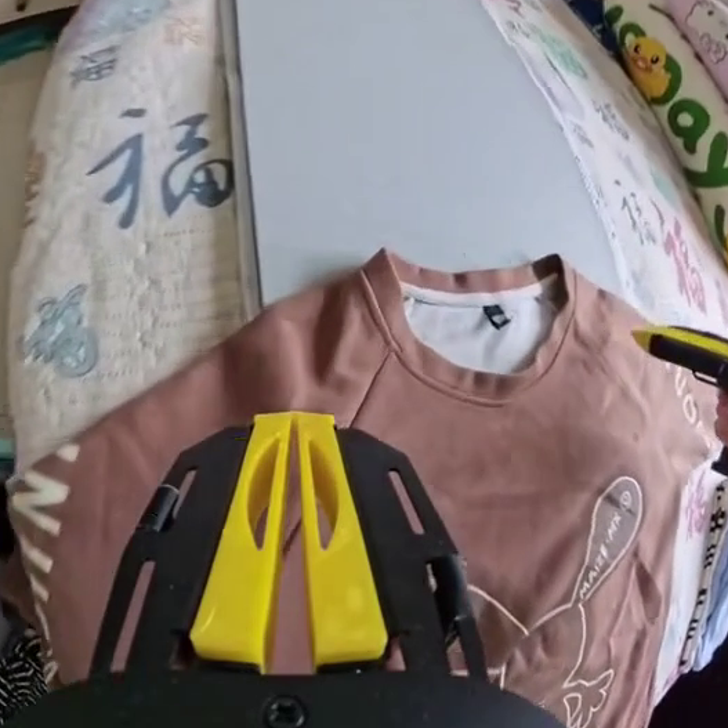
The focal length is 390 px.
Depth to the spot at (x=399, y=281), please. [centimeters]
27 centimeters
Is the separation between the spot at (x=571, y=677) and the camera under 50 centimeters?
Yes
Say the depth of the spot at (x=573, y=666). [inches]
11 inches
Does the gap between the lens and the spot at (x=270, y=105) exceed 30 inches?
No
